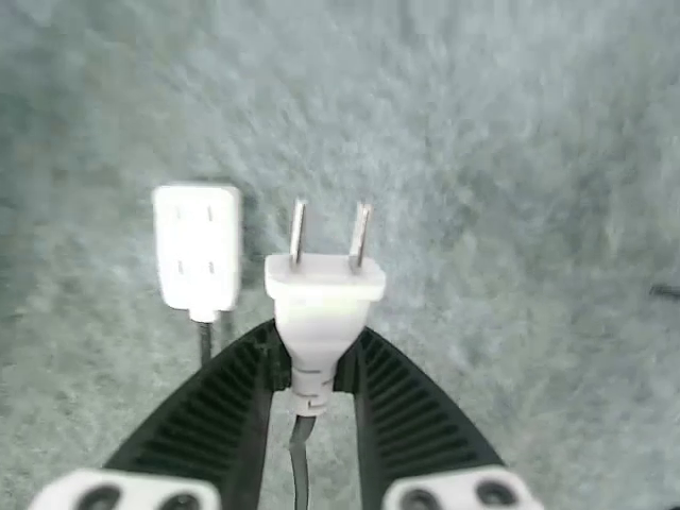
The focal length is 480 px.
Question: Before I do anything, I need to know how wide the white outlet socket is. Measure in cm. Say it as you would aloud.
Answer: three centimetres

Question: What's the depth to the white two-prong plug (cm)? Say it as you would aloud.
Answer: eleven centimetres

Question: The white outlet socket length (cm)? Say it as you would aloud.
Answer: six centimetres

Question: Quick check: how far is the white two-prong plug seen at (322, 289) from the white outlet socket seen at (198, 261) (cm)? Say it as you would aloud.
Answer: ten centimetres

